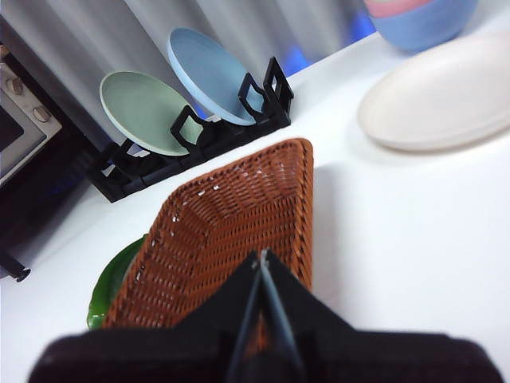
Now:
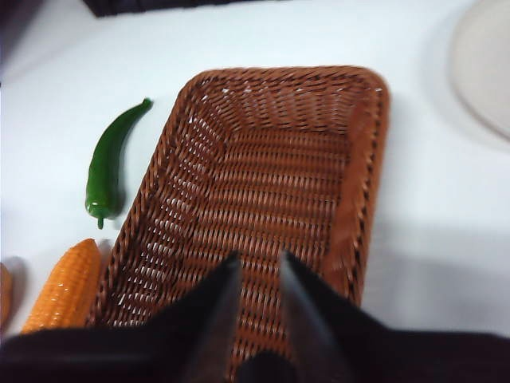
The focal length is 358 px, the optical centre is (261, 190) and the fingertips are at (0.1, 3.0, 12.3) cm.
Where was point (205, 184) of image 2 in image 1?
[190, 267]
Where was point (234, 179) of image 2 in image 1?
[215, 254]
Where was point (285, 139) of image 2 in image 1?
[252, 214]
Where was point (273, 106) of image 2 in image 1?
[238, 193]
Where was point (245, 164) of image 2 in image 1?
[223, 242]
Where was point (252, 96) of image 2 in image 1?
[220, 191]
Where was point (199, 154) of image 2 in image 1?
[183, 244]
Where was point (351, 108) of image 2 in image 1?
[293, 170]
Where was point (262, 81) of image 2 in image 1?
[224, 175]
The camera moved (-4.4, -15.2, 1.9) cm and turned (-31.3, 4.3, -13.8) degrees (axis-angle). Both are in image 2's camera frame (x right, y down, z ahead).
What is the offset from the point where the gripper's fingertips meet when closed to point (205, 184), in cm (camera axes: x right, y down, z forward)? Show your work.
Match in image 1: (190, 267)
Lens distortion: small
Without the rotation = (190, 267) rotated by (31.3, -4.3, 13.8) degrees = (164, 42)
Parallax in y = 42 - 184 = -142 px
Pixels from centre = 42 - 190 = -148 px
Depth = (focal length × move down - pixels from centre × move ahead) / parallax = (358 × (-15.2) - (-148) × 1.9) / (-142) = (-5441.6 - (-281.2)) / (-142) = -5160.4 / (-142) = 36.3 cm
Right of the camera = (x - centre x) × depth / focal length = (205 - 261) × 36.3 / 358 = -5.7 cm
Down from the camera = (y - centre y) × depth / focal length = (184 - 190) × 36.3 / 358 = -0.6 cm
From the fingertips = (right, down, depth) - fingertips = (-5.7, -0.6, 36.3) - (0.1, 3.0, 12.3) = (-5.8, -3.6, 24.0) cm
Between the fingers? no
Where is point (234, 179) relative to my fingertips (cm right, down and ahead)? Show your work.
Match in image 1: (215, 254)
Lens distortion: small
Without the rotation = (215, 254) rotated by (31.3, -4.3, 13.8) degrees = (193, 35)
Parallax in y = 35 - 179 = -144 px
Pixels from centre = 35 - 190 = -155 px
Depth = (focal length × move down - pixels from centre × move ahead) / parallax = (358 × (-15.2) - (-155) × 1.9) / (-144) = (-5441.6 - (-294.5)) / (-144) = -5147.1 / (-144) = 35.7 cm
Right of the camera = (x - centre x) × depth / focal length = (234 - 261) × 35.7 / 358 = -2.7 cm
Down from the camera = (y - centre y) × depth / focal length = (179 - 190) × 35.7 / 358 = -1.1 cm
From the fingertips = (right, down, depth) - fingertips = (-2.7, -1.1, 35.7) - (0.1, 3.0, 12.3) = (-2.8, -4.1, 23.4) cm
Between the fingers? no
